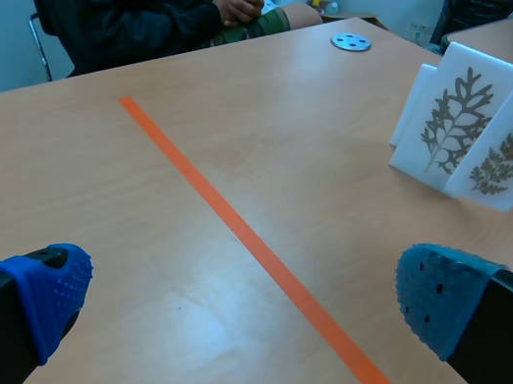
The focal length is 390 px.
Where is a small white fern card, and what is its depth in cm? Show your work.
Pixel: (473, 82)
Opposite edges: (417, 178), (489, 56)
Size in the image = √((489 − 417)² + (178 − 56)²) = 142 px
Actual size ≈ 14.1 cm
Depth = focal length × actual size / size in the image = 390 × 14.1 / 142 = 38.7 cm
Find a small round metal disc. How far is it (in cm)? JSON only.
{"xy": [349, 41], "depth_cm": 68.5}
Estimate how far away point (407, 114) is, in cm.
47.2
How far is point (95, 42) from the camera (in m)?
0.790
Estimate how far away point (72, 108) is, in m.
0.516
